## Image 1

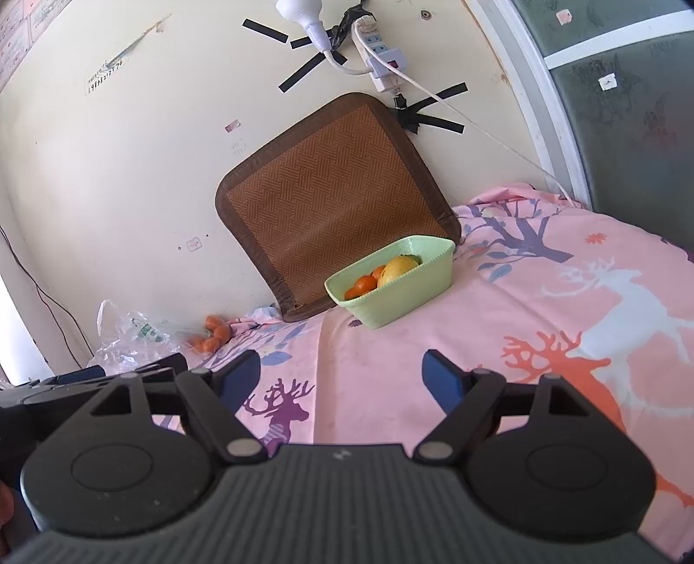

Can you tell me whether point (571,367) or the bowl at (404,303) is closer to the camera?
point (571,367)
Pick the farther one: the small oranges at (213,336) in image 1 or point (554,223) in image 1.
the small oranges at (213,336) in image 1
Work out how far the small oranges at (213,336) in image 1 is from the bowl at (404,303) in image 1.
17.8 inches
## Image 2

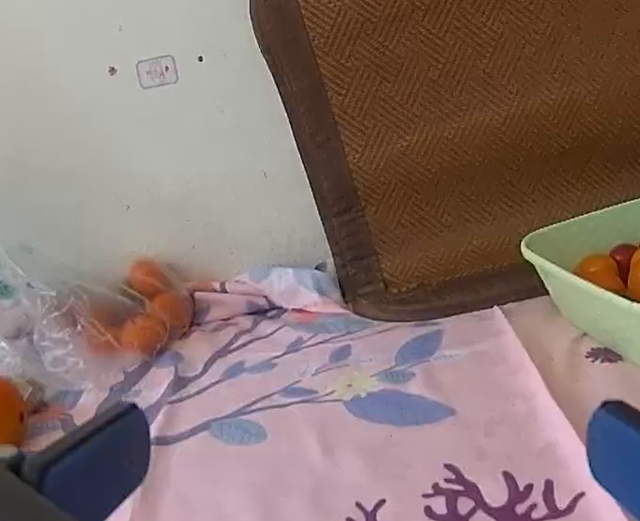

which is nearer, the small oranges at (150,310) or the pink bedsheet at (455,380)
the pink bedsheet
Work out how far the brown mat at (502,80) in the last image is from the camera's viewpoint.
21.5 inches
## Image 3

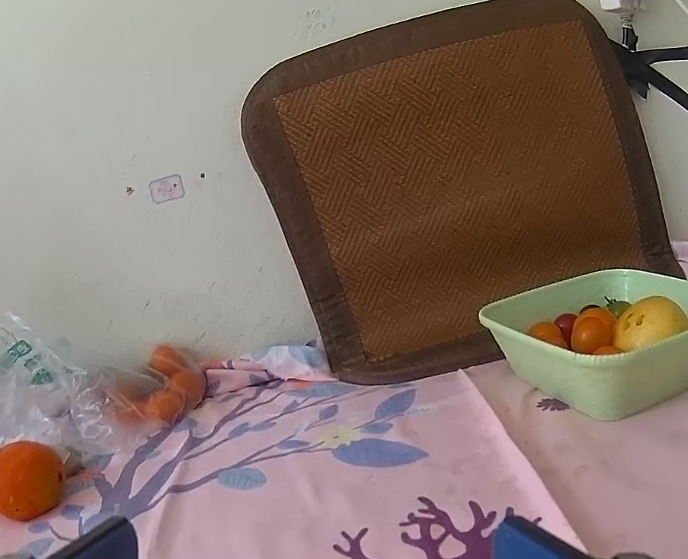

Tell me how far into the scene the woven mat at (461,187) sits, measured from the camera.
21.7 inches
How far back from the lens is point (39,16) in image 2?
21.7 inches
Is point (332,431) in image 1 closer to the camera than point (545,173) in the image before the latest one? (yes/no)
yes
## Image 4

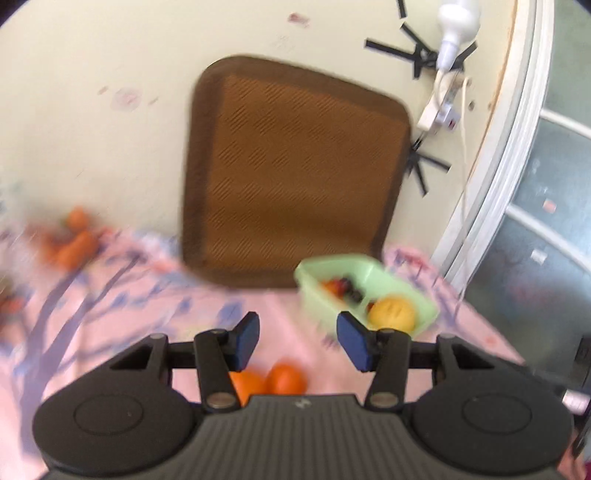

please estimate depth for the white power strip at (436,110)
16.4 inches
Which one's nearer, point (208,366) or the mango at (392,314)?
point (208,366)
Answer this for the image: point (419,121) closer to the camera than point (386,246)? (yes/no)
yes
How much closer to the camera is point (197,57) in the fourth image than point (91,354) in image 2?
9.0 inches
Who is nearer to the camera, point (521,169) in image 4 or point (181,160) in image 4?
point (181,160) in image 4
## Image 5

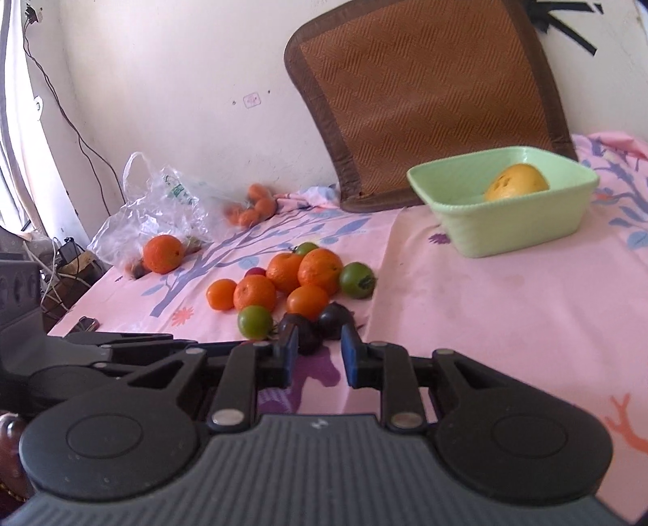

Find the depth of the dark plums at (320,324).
8.2 inches
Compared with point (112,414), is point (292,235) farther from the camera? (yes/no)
yes
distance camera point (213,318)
11.3 inches
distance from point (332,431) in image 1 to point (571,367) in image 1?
8.4 inches
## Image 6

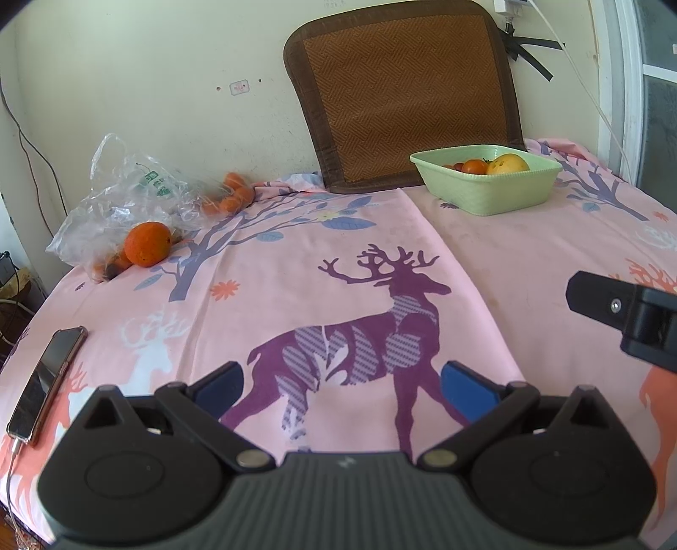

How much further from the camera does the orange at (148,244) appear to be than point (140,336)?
4.3 inches
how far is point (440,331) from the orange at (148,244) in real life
15.3 inches
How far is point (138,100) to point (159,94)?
2.1 inches
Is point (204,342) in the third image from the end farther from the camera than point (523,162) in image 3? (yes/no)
no
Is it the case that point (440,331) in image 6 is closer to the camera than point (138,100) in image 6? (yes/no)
yes
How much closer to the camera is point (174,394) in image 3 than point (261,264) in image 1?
4.8 inches
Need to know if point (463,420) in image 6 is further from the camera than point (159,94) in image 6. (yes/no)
no
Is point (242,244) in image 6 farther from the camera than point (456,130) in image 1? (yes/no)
no
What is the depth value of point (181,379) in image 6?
8.4 inches
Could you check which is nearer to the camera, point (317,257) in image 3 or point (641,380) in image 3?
point (641,380) in image 3
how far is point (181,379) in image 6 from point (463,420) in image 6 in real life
7.9 inches
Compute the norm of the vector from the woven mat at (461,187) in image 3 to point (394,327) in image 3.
6.2 inches
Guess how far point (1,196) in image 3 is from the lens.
21.6 inches
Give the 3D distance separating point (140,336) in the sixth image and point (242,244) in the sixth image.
6.8 inches
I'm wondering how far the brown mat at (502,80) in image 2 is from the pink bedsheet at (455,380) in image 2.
10.3 inches
